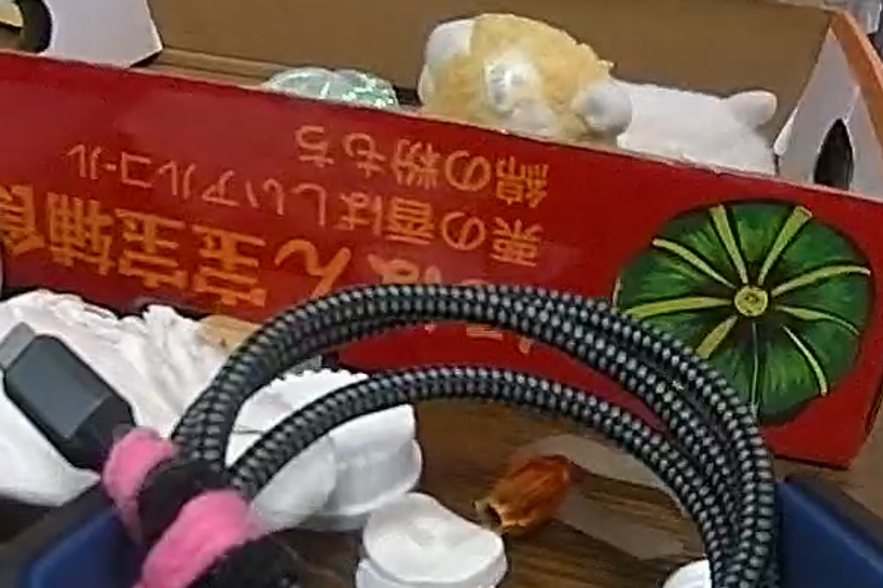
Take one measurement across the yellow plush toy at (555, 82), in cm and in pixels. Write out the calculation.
Physical span ≈ 5.9 cm
Edges: (425, 54), (629, 99)
Span in the image = sqrt((629 - 425)^2 + (99 - 54)^2) = 209 px
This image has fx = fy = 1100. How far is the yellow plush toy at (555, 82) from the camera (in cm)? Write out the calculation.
Depth = focal length * physical span / span in the image = 1100 * 5.9 / 209 = 31.1 cm
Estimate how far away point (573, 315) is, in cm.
15.6
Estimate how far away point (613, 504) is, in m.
0.235
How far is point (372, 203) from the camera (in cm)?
25.5
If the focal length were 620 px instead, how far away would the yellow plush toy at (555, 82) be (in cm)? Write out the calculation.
Depth = focal length * physical span / span in the image = 620 * 5.9 / 209 = 17.5 cm
